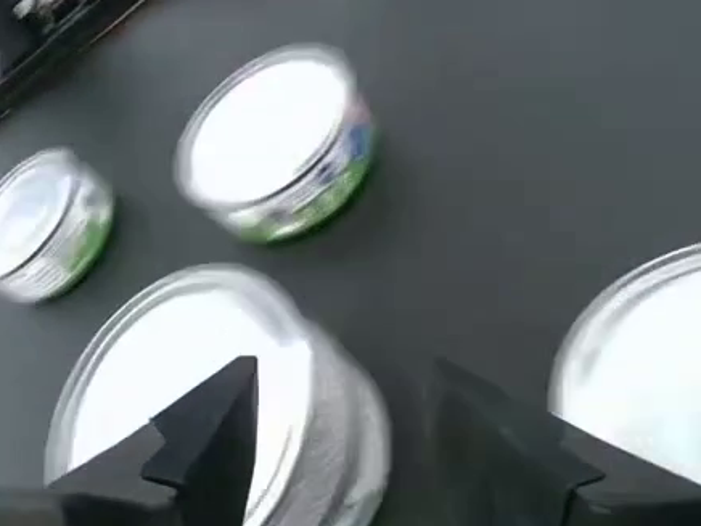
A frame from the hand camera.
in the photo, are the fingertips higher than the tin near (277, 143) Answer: no
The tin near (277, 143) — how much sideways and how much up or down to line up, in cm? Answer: 1.9 left; 4.1 up
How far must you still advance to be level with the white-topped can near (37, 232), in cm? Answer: 16.9
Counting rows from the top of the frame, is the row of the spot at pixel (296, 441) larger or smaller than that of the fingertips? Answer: larger
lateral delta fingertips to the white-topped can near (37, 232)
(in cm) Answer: 14.6 left
